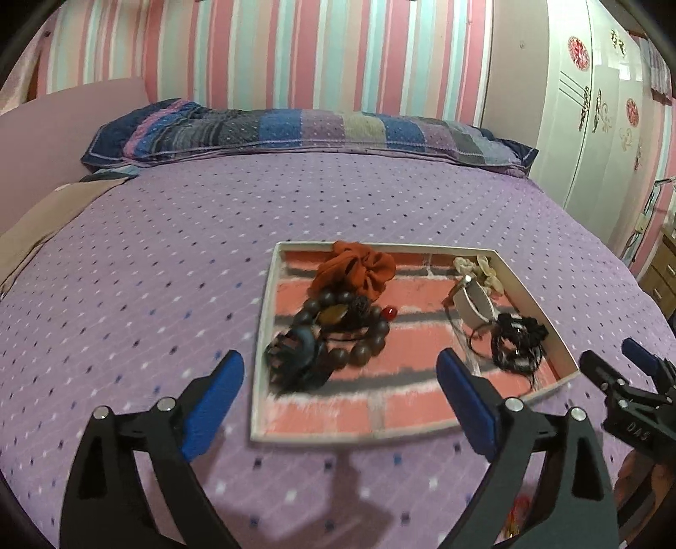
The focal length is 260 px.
**Question:** Identify the one closer to the camera: the point at (280,91) or the point at (288,248).
**Answer:** Should be the point at (288,248).

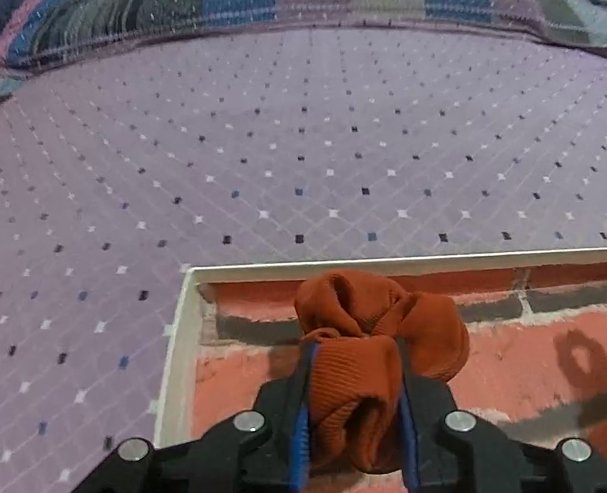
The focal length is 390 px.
**Question:** Identify the one closer to the camera: the point at (541,63) or the point at (29,218).
**Answer:** Should be the point at (29,218).

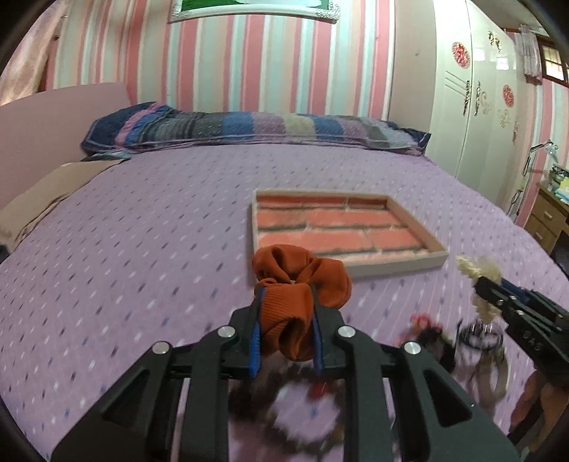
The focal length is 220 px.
**Question:** Identify the one closer to the camera: the point at (228,215) or the point at (214,270).
**Answer:** Should be the point at (214,270).

